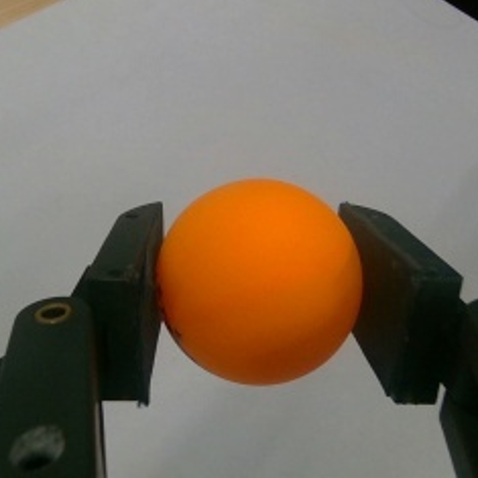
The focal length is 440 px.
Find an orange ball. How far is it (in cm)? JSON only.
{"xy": [279, 302], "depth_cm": 7.8}
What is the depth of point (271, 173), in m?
0.284
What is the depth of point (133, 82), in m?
0.300
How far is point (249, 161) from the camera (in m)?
0.285
